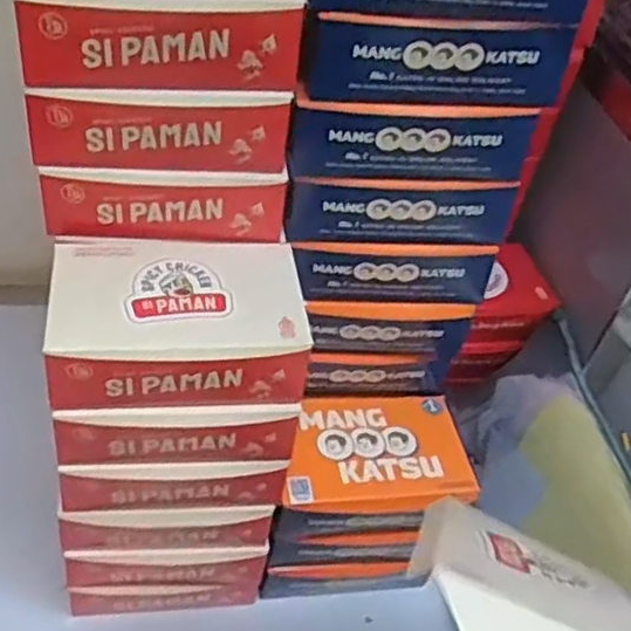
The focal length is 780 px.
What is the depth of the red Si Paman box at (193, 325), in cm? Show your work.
Opposite edges: (42, 339), (312, 339)
Real size ≈ 19.5 cm
Size in pixels = 312 - 42 = 270 px
Depth = focal length × real size / size in pixels = 780 × 19.5 / 270 = 56.3 cm
